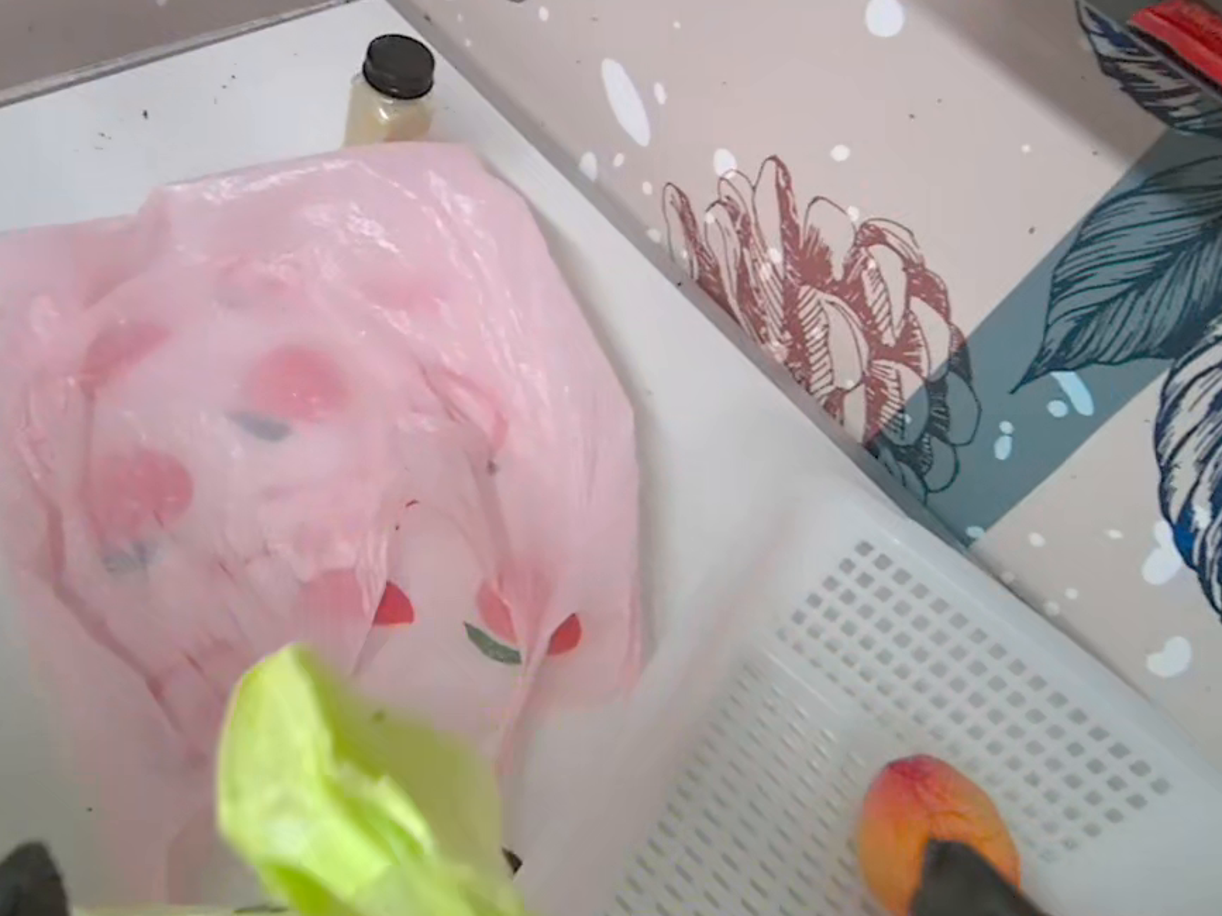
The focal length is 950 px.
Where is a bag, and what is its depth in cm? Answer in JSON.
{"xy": [305, 407], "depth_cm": 53.5}
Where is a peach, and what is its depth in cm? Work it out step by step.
Location: (925, 801)
Opposite edges: (857, 853), (995, 810)
Apparent span = sqrt((995 - 857)^2 + (853 - 810)^2) = 145 px
Physical span ≈ 6.2 cm
Distance from the camera = focal length * physical span / apparent span = 950 * 6.2 / 145 = 40.6 cm
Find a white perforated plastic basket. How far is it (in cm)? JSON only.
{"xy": [878, 654], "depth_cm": 48.0}
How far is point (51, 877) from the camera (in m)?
0.09
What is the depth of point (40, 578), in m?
0.43
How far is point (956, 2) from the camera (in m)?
0.53
